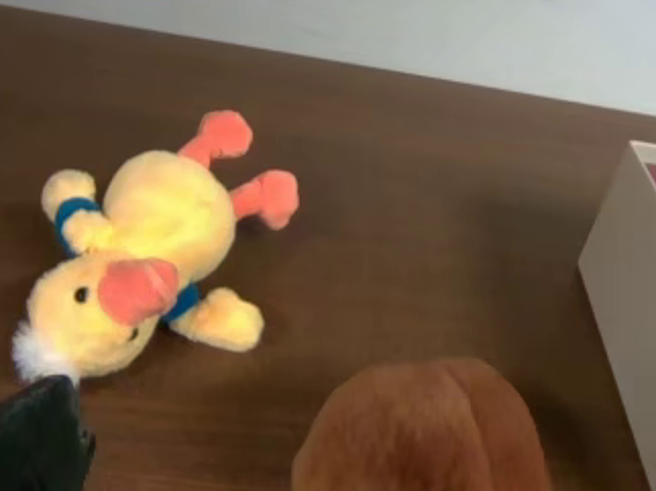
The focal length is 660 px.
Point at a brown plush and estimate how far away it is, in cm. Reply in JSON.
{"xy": [420, 461], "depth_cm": 18.9}
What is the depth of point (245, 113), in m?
0.50
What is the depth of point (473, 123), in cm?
56.3
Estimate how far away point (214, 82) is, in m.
0.54
